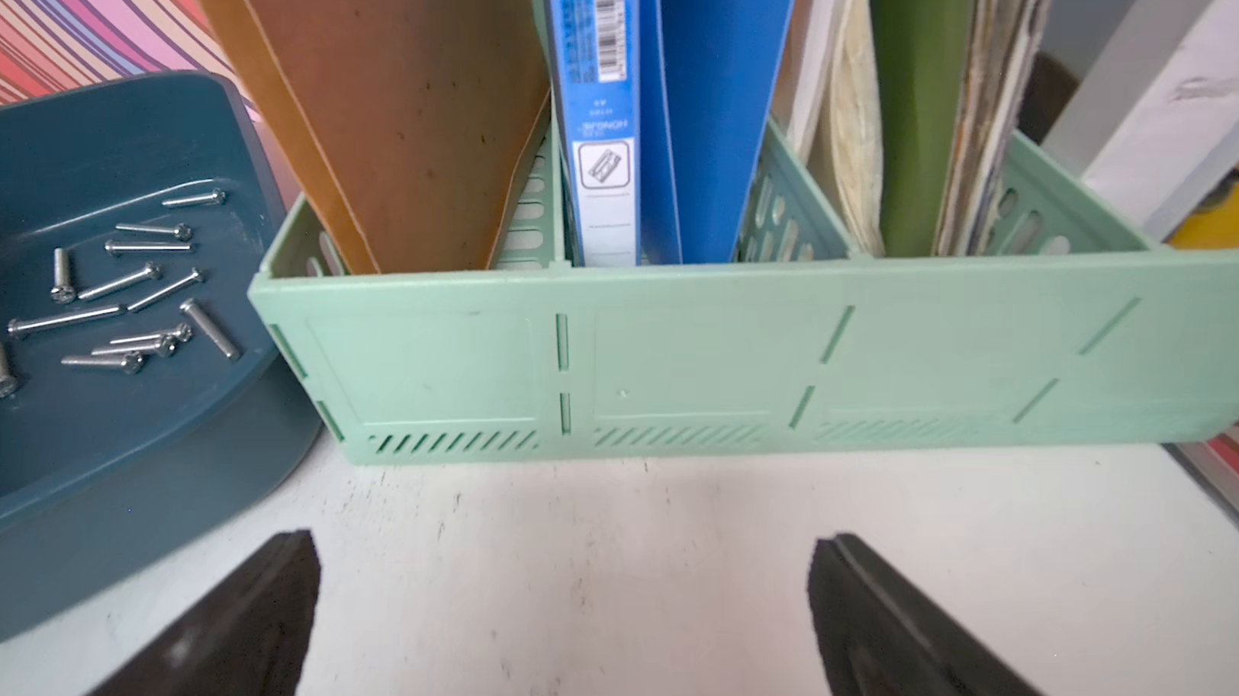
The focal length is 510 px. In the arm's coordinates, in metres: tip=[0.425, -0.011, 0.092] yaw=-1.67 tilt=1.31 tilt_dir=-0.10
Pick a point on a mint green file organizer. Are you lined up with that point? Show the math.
Mint green file organizer: pixel (739, 362)
Going straight down, the gripper lands at: (576, 683)
Gap right in the picture ≈ 0.051 m
Gap up in the picture ≈ 0.068 m
Picture right, in the arm's axes = (cos(yaw), sin(yaw)) = (cos(-1.67), sin(-1.67)) = (-0.099, -0.995)
Picture up, in the arm's axes = (-sin(yaw), cos(yaw)) = (0.995, -0.099)
Move = gap right × picture right + gap up × picture up = 0.051 × (-0.099, -0.995) + 0.068 × (0.995, -0.099) = (0.063, -0.057) m
Target = tip + move = (0.425, -0.011) + (0.063, -0.057) = (0.488, -0.068) m
Distance to move = √(0.063² + (-0.057)²) = 0.085 m
Lined up (within 0.02 m)? 0.085 ≥ 0.02, so no
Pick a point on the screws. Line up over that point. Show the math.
Screws: pixel (62, 319)
Going straight down, the gripper lands at: (576, 683)
Gap right in the picture ≈ -0.243 m
Gap up in the picture ≈ 0.127 m
Picture right, in the arm's axes = (cos(yaw), sin(yaw)) = (cos(-1.67), sin(-1.67)) = (-0.099, -0.995)
Picture up, in the arm's axes = (-sin(yaw), cos(yaw)) = (0.995, -0.099)
Move = gap right × picture right + gap up × picture up = -0.243 × (-0.099, -0.995) + 0.127 × (0.995, -0.099) = (0.150, 0.229) m
Target = tip + move = (0.425, -0.011) + (0.150, 0.229) = (0.575, 0.218) m
Distance to move = √(0.150² + 0.229²) = 0.274 m
Lined up before the move (within 0.02 m)? 0.274 ≥ 0.02, so no
